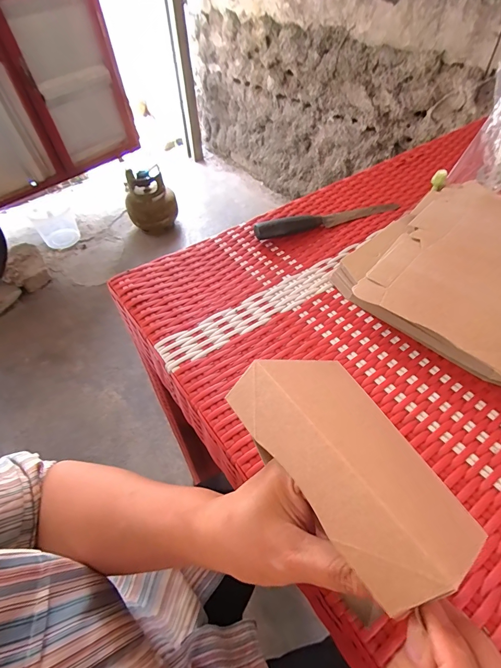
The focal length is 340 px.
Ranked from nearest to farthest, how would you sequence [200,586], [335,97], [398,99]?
[200,586] < [398,99] < [335,97]

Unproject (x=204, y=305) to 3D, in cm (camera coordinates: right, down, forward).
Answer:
(-5.8, -3.7, 43.0)

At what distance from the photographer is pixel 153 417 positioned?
1.13 metres

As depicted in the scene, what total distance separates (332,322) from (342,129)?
1.47 meters

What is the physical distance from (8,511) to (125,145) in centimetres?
176.0

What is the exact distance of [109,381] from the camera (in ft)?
4.13

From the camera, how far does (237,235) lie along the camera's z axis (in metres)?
0.52

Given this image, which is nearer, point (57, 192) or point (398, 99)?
point (398, 99)

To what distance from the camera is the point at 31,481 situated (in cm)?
28.7

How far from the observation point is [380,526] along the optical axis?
0.15 meters

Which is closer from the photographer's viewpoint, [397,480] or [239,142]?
[397,480]

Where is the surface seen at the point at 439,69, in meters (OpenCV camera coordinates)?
(0.631, -0.885, 1.140)

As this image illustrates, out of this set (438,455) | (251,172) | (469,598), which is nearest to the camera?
(469,598)

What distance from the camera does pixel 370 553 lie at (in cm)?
14.7

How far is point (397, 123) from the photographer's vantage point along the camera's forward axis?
1.32 meters

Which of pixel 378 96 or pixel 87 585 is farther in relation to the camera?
pixel 378 96

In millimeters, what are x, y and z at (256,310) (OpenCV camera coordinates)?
(7, -30, 425)

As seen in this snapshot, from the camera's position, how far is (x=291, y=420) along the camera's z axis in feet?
0.62

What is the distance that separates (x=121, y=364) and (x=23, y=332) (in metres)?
0.42

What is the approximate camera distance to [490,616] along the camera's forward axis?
0.23 m

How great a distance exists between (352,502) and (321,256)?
1.278 ft

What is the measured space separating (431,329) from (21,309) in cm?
153.9

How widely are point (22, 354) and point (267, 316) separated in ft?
4.14
